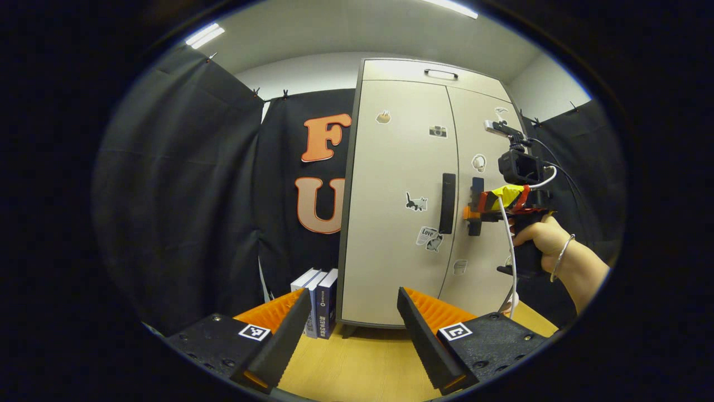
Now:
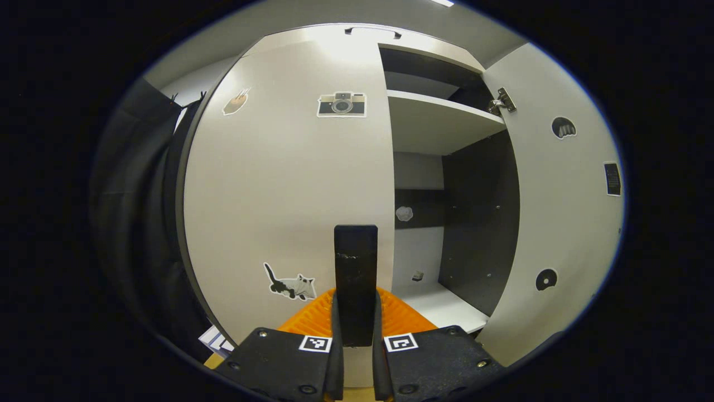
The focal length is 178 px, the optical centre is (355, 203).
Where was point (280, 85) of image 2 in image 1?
[407, 114]
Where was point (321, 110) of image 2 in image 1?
[430, 131]
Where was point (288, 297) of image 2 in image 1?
[413, 210]
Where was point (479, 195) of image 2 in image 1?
hidden
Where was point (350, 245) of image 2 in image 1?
[447, 180]
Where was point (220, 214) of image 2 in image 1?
[385, 170]
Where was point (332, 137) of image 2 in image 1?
[436, 143]
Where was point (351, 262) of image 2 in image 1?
[447, 185]
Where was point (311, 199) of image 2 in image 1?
[429, 167]
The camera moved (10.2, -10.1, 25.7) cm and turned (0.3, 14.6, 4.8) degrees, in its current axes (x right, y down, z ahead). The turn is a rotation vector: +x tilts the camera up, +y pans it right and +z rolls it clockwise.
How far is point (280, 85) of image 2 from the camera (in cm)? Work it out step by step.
Match in image 1: (407, 114)
Lens distortion: too large to triangulate
Estimated depth ≈ 15.9 cm
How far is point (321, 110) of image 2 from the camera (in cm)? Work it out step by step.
Match in image 1: (430, 131)
Lens distortion: too large to triangulate
Estimated depth ≈ 16.2 cm
